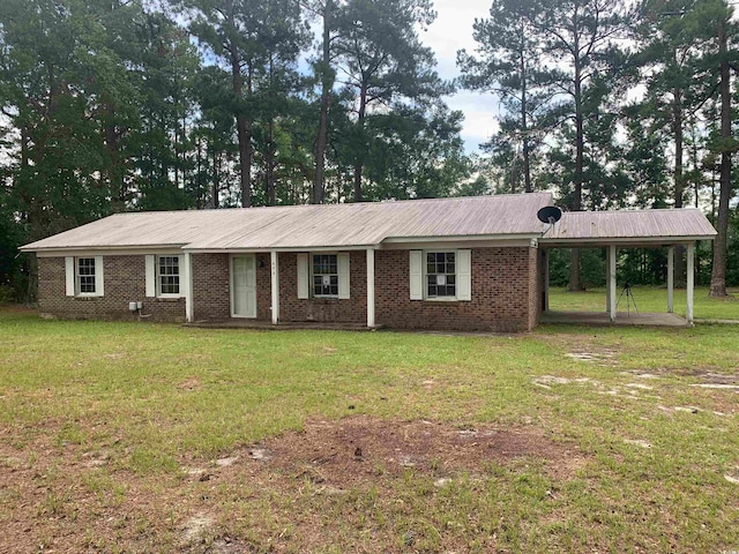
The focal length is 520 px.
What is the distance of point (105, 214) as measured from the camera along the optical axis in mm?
23625

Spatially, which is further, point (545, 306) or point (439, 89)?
point (439, 89)

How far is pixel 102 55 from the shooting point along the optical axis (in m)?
20.7

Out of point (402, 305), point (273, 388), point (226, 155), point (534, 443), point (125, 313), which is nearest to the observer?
point (534, 443)

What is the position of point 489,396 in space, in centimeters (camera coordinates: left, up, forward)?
(-141, -141, 615)

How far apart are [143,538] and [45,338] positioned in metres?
10.4

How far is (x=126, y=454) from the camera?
4.44 m

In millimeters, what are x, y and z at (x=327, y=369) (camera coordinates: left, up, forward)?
(627, -1383, 7773)

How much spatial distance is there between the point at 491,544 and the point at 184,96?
30583mm

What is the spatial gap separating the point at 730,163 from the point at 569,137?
9724 mm

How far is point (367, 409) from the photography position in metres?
5.66

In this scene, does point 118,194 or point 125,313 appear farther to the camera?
point 118,194

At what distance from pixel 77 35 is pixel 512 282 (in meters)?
19.9

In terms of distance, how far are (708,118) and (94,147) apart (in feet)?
100

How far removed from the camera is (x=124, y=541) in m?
3.10

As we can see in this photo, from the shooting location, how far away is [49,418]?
5465 mm

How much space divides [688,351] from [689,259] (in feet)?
14.1

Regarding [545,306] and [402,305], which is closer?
[402,305]

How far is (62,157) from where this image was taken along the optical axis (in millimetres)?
21219

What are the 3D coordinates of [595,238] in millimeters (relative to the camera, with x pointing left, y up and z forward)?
(-5632, 965, 13031)

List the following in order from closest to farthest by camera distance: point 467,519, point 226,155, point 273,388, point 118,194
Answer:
point 467,519 → point 273,388 → point 118,194 → point 226,155

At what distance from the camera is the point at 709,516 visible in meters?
3.26

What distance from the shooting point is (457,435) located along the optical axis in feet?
15.7
